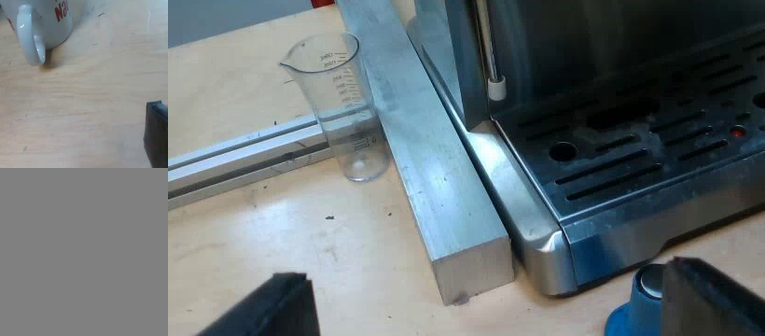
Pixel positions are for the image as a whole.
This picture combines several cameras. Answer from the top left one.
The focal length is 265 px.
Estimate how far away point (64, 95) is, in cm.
30.8
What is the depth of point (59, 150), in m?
0.27
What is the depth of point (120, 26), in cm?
34.7
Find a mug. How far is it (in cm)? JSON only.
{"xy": [48, 20], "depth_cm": 30.9}
